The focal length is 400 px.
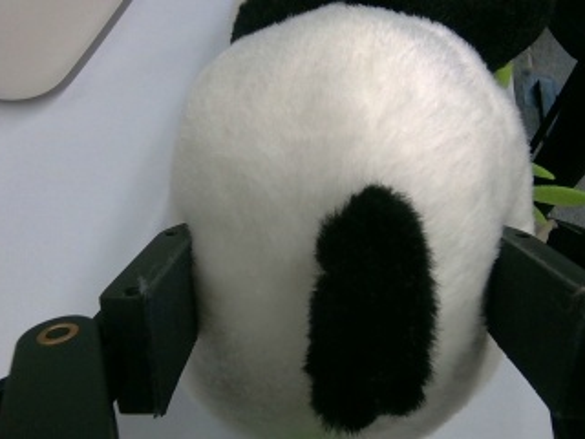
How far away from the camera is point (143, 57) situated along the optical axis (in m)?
0.27

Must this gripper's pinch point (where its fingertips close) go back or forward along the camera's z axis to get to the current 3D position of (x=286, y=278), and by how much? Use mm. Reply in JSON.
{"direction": "back", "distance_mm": 28}

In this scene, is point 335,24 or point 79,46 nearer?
point 335,24

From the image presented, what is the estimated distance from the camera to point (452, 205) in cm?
8.0

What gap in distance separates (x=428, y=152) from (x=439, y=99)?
0.042 feet

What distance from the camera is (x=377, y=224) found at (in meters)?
0.08

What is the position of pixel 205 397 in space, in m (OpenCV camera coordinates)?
(-0.022, 0.046, 0.103)

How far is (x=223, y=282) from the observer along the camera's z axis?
9.0 cm

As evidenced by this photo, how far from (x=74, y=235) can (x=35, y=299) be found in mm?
35

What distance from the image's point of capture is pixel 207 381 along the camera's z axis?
100 mm

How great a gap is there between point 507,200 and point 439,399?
0.163 ft

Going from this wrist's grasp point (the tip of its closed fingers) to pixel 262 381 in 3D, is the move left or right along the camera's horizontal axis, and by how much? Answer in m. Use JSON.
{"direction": "left", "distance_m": 0.020}

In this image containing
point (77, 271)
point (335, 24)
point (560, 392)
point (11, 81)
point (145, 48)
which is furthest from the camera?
point (145, 48)

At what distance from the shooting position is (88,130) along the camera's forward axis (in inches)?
9.30

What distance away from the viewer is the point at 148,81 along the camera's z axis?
26.0cm

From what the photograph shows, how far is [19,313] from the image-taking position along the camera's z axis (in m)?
0.18

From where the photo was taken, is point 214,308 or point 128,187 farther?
point 128,187

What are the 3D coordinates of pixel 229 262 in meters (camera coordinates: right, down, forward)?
(-0.014, 0.010, 0.089)

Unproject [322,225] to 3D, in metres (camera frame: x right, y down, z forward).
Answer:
(0.006, 0.001, 0.081)

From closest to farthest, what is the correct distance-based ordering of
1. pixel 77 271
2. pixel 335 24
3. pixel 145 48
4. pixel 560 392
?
pixel 560 392, pixel 335 24, pixel 77 271, pixel 145 48

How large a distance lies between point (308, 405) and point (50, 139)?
21.8 centimetres

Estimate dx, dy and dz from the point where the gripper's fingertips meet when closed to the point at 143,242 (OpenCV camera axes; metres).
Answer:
(-0.090, 0.004, 0.094)

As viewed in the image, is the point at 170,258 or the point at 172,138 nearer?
the point at 170,258

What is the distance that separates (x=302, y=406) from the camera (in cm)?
9.1

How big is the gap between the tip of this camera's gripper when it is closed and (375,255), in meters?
0.03

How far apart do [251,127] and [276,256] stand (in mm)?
28

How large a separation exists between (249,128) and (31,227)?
0.17 meters
